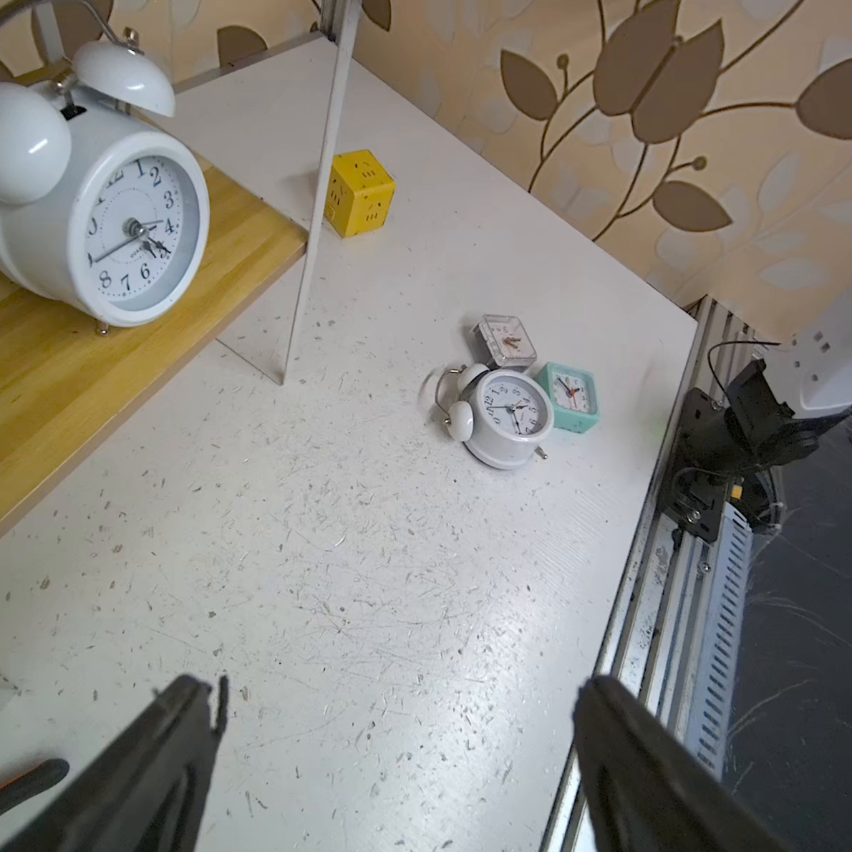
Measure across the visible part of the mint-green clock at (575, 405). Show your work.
Physical size: about 7.3 cm
Opposite edges: (559, 364), (586, 431)
Apparent size = sqrt((586 - 559)^2 + (431 - 364)^2) = 72 px
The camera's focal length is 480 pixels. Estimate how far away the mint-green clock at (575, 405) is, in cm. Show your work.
Depth = focal length * physical size / apparent size = 480 * 7.3 / 72 = 48.7 cm
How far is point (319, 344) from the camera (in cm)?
47.1
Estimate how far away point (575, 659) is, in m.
0.41
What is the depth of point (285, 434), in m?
0.42
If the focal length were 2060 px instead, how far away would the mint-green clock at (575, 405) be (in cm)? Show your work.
Depth = focal length * physical size / apparent size = 2060 * 7.3 / 72 = 208.9 cm
